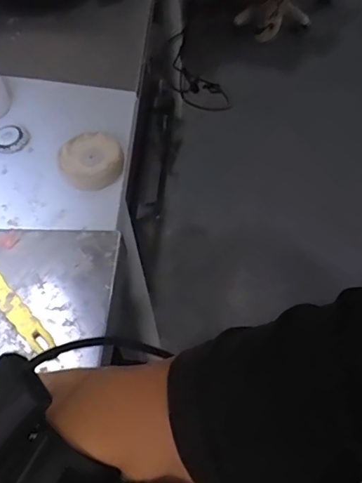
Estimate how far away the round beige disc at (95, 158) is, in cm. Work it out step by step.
Edge pixels: (58, 161), (124, 161)
True size: about 8.7 cm
Apparent size = 124 - 58 = 66 px
Focal length: about 480 px
Distance = focal length * true size / apparent size = 480 * 8.7 / 66 = 63.3 cm
